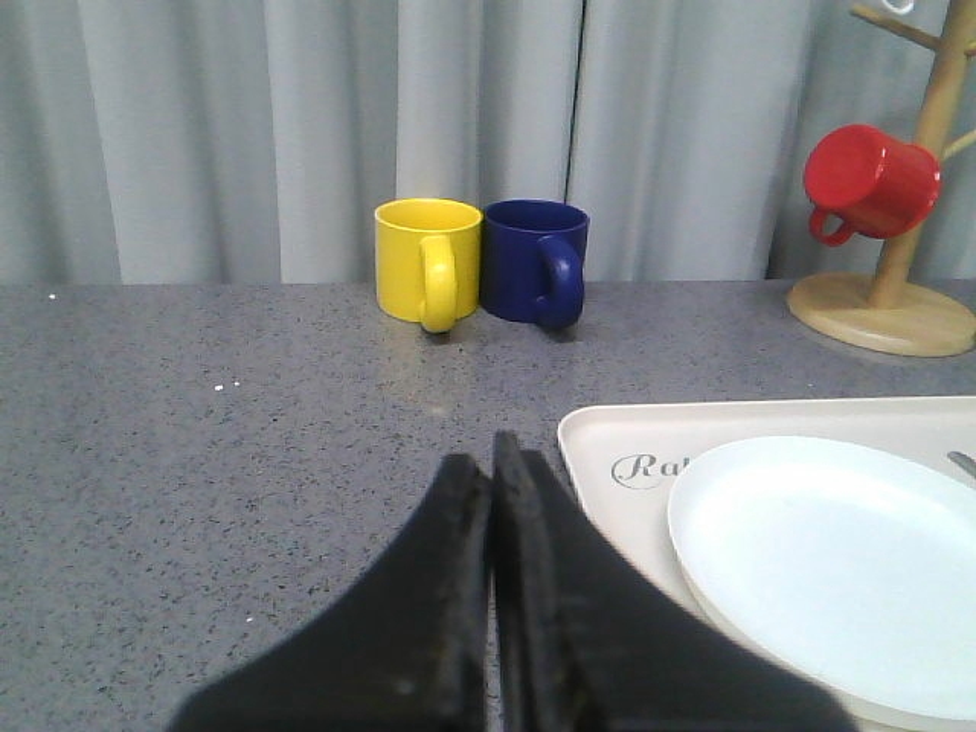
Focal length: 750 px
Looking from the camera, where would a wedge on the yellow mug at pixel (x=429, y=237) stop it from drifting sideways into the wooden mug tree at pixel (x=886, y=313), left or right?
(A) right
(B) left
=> A
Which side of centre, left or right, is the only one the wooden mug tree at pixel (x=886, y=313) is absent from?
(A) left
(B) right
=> A
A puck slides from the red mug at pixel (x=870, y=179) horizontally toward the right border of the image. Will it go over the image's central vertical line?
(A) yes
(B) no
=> B
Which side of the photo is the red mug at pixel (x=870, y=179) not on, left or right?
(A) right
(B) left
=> B
